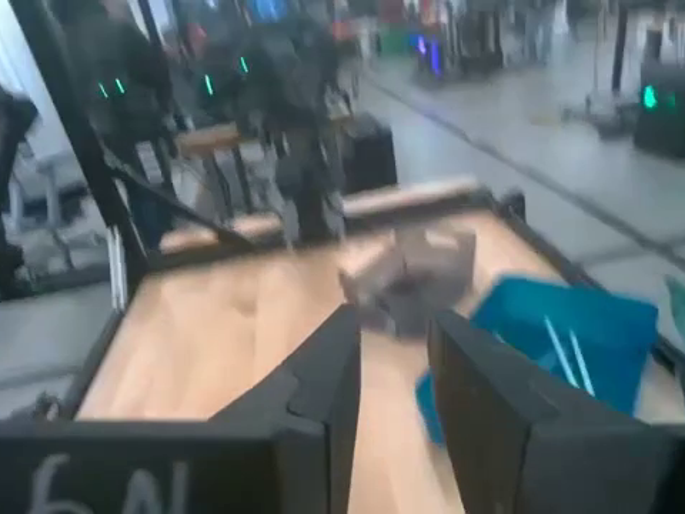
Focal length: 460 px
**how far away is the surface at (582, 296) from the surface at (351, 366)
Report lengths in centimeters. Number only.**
57.2

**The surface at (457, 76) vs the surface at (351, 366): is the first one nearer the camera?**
nope

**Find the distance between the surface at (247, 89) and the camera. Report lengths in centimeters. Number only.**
65.7

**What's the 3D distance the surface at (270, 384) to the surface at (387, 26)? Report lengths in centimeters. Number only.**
552.6

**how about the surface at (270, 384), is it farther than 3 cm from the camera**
yep

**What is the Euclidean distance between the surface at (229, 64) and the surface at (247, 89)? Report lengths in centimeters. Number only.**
4.3

